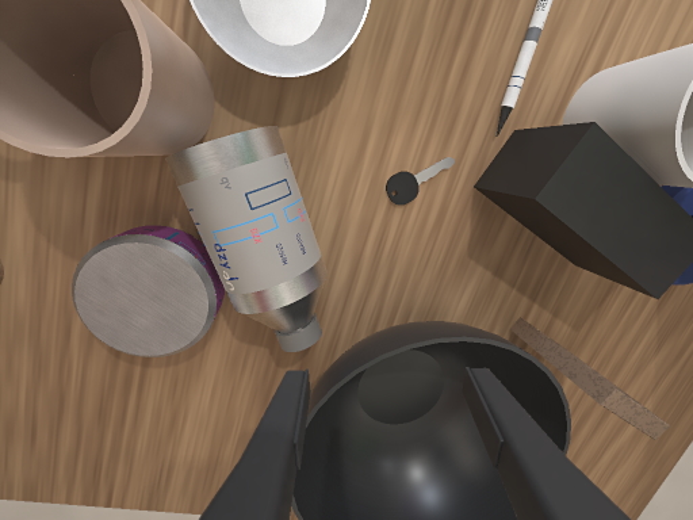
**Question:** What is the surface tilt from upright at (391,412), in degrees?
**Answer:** around 90 deg

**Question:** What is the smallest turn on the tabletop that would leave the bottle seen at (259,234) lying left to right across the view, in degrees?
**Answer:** around 73 deg

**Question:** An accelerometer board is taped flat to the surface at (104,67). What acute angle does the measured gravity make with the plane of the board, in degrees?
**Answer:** around 90 deg

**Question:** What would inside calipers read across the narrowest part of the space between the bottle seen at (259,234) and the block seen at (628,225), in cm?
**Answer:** around 12.3 cm

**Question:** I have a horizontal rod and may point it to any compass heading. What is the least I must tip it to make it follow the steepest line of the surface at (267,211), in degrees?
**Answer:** around 25 deg

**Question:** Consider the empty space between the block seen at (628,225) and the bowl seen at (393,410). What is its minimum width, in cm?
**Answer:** around 7.4 cm

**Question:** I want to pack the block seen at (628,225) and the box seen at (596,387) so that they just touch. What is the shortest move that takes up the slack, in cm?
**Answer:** around 6.2 cm

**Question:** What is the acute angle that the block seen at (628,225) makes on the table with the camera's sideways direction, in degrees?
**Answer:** around 34 deg

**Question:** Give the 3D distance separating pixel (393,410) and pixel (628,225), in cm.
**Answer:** around 22.5 cm

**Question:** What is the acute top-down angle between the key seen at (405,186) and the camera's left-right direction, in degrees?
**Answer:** around 28 deg

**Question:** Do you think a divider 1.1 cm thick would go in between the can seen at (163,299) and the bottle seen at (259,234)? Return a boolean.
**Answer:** false

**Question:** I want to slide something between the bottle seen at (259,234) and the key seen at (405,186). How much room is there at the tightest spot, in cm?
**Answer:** around 6.3 cm

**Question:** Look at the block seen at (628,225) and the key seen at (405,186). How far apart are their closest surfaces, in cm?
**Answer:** around 2.5 cm

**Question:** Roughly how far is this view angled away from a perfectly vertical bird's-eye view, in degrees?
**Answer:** around 19 deg

